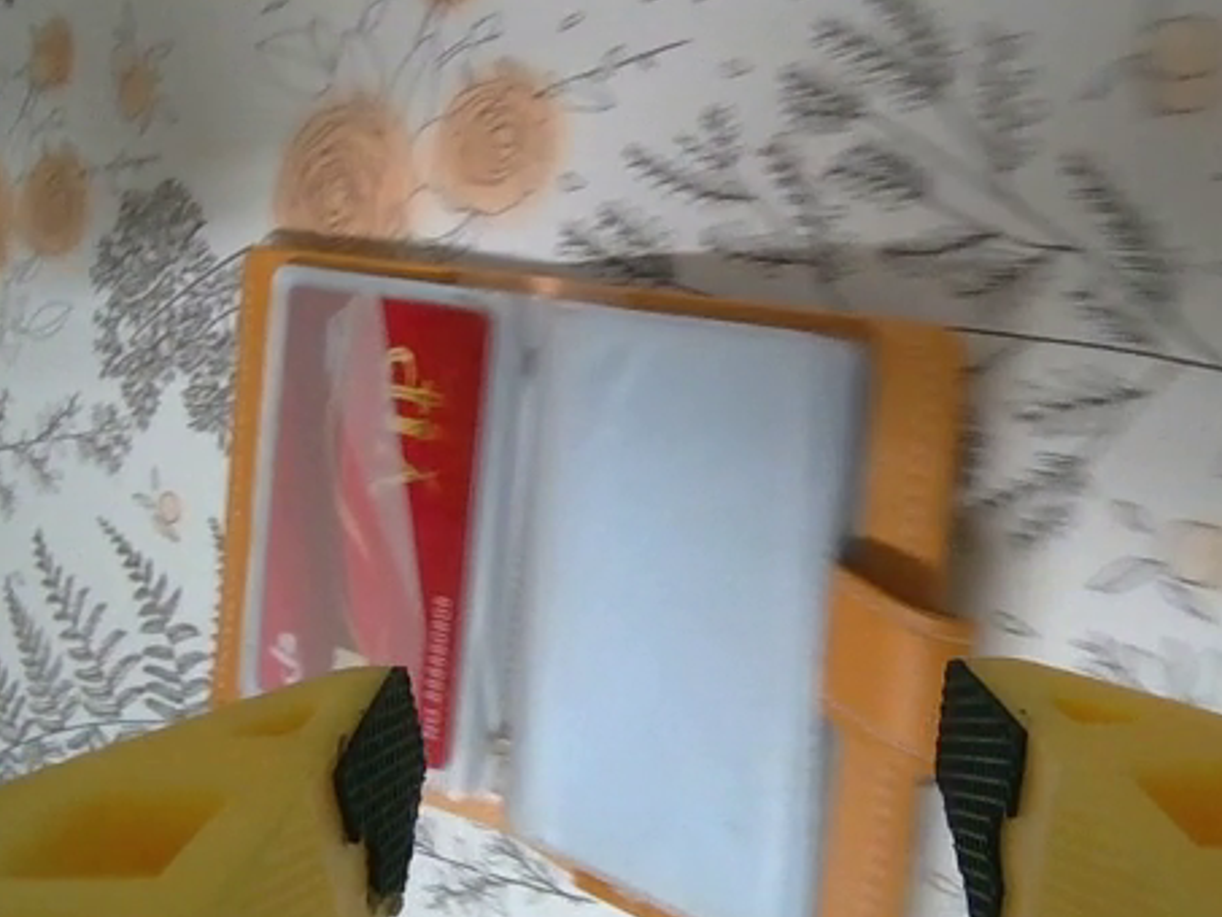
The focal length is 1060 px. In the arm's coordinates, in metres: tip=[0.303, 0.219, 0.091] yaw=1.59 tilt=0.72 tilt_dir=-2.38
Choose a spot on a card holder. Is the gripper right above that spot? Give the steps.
Card holder: at (705, 640)
Spot straight below the gripper: (898, 591)
Gap right in the picture ≈ -0.031 m
Gap up in the picture ≈ -0.010 m
Picture right, in the arm's axes = (cos(yaw), sin(yaw)) = (cos(1.59), sin(1.59)) = (-0.019, 1.000)
Picture up, in the arm's axes = (-sin(yaw), cos(yaw)) = (-1.000, -0.019)
Move = gap right · picture right + gap up · picture up = -0.031 · (-0.019, 1.000) + (-0.010) · (-1.000, -0.019) = (0.011, -0.031) m
New position = tip + move = (0.303, 0.219) + (0.011, -0.031) = (0.314, 0.188) m
Distance to move = √(0.011² + (-0.031)²) = 0.033 m
Lined up (within 0.02 m)? 0.033 ≥ 0.02, so no
